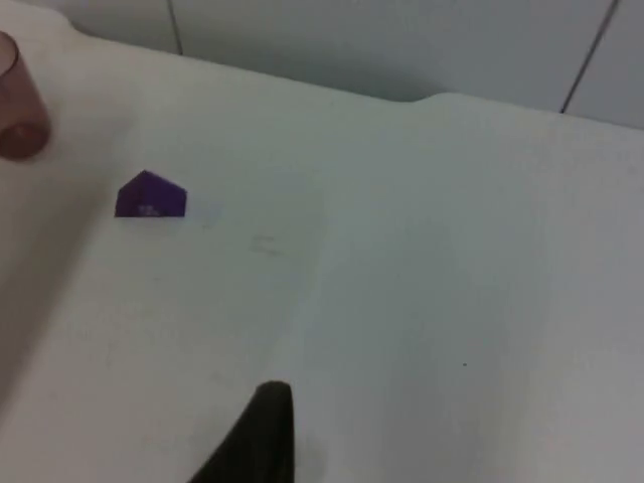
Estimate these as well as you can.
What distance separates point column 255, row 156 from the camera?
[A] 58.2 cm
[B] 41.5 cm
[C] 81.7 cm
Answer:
A
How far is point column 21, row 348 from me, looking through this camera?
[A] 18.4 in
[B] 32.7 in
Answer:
A
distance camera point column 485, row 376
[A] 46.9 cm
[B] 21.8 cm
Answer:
A
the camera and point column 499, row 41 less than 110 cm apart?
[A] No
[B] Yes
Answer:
B
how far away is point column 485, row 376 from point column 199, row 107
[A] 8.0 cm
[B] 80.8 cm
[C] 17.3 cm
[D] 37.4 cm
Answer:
D
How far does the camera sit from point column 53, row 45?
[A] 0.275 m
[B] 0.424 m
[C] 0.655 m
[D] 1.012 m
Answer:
C
